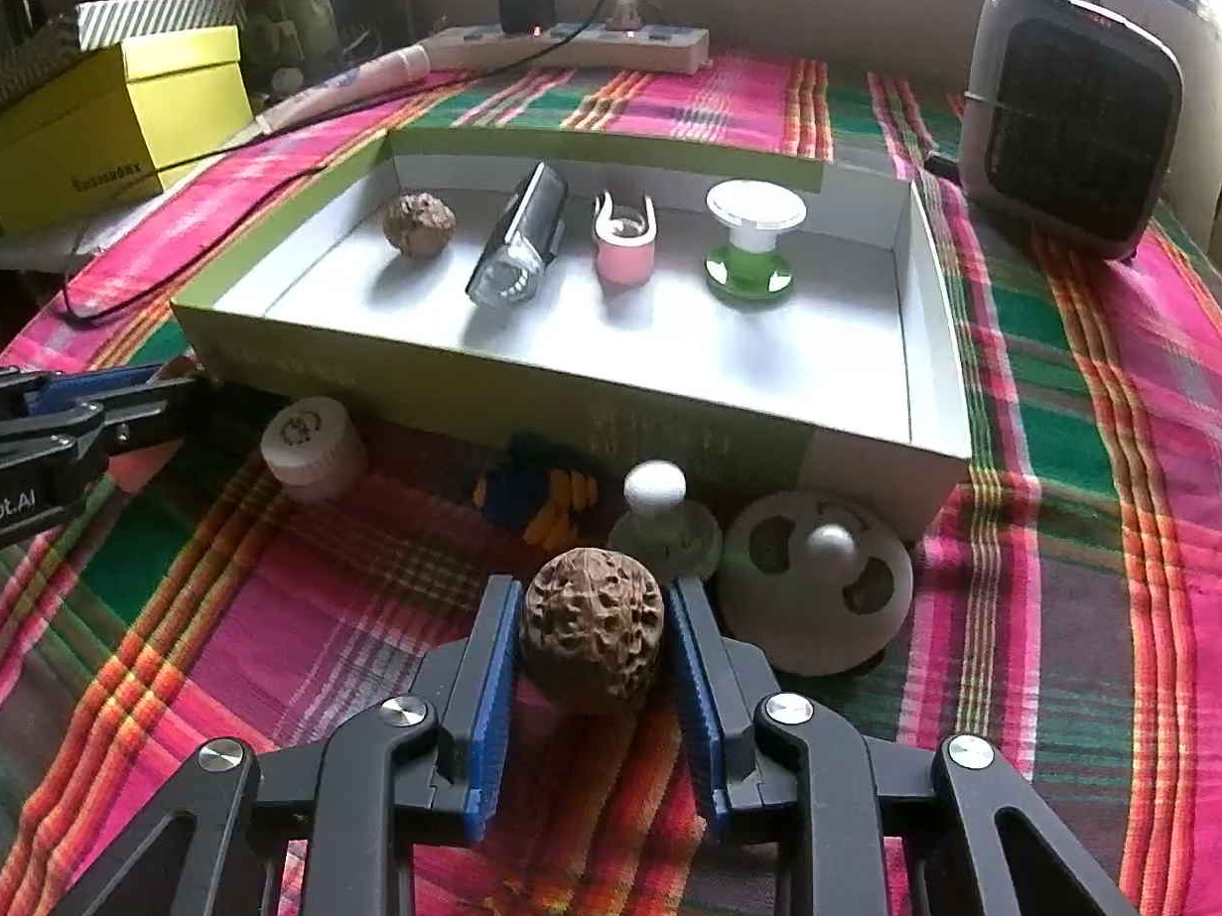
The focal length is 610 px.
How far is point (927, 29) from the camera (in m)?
0.418
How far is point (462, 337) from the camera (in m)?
0.201
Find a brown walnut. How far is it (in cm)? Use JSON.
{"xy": [592, 640], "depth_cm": 10.2}
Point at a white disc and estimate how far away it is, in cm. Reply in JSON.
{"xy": [827, 564], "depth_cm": 11.8}
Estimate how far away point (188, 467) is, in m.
0.174
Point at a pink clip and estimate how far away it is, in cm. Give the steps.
Position in the image: (626, 238)
Edge pixels: (595, 240), (655, 240)
Apparent span = 655 - 595 = 60 px
Physical span: about 2.1 cm
Distance from the camera = focal length * physical span / apparent span = 610 * 2.1 / 60 = 21.4 cm
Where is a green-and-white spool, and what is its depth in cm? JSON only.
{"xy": [752, 238], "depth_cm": 19.4}
